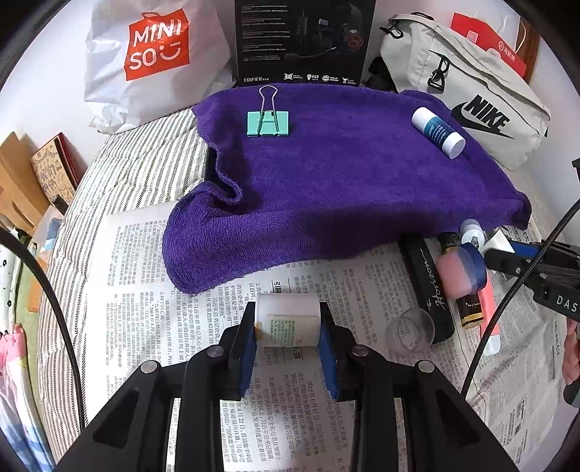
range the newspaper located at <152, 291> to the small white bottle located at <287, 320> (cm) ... 9.5
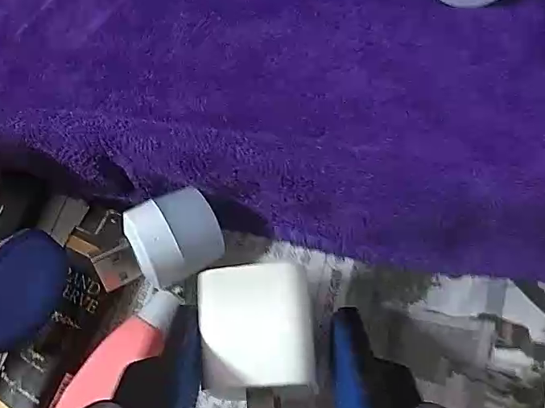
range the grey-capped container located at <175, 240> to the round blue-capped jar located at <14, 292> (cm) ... 4.6
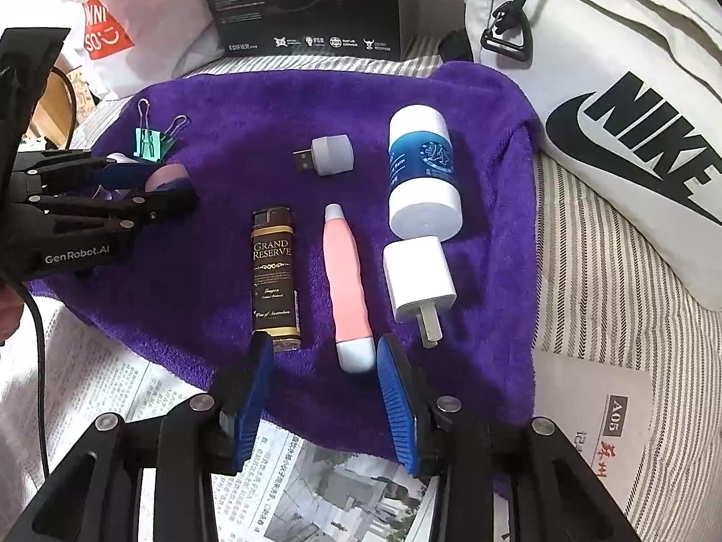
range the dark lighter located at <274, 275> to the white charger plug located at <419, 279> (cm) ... 7.0
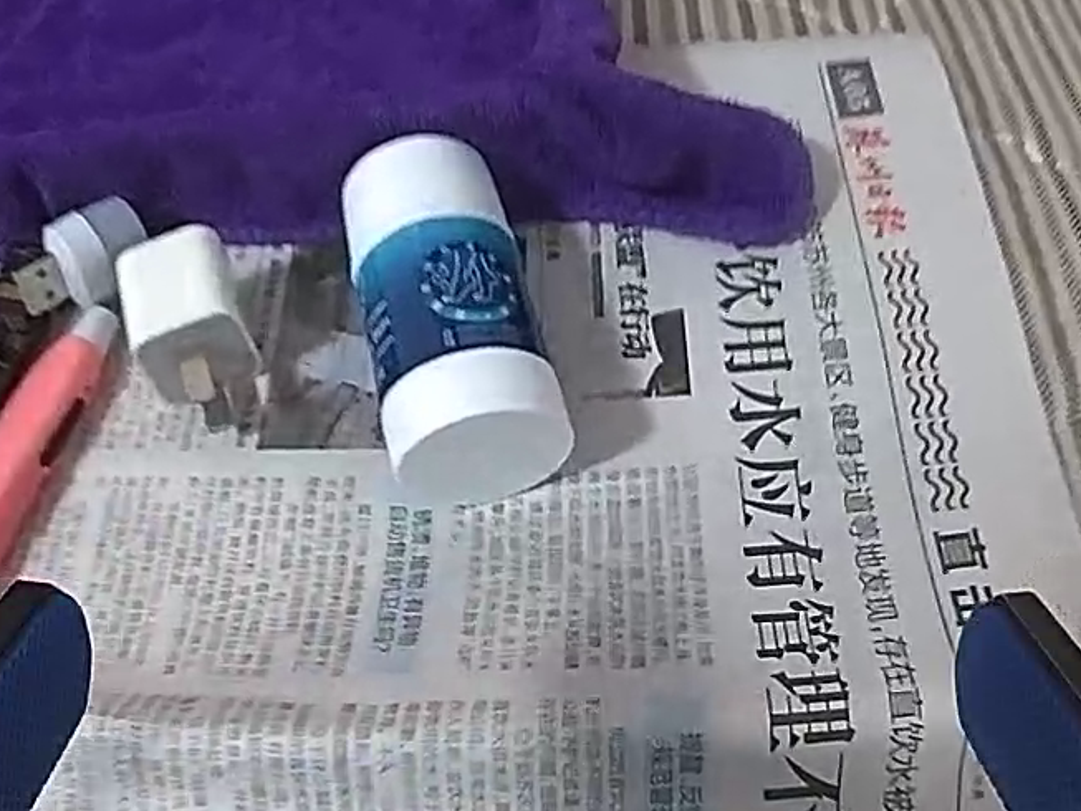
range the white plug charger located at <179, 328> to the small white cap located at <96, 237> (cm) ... 4.4
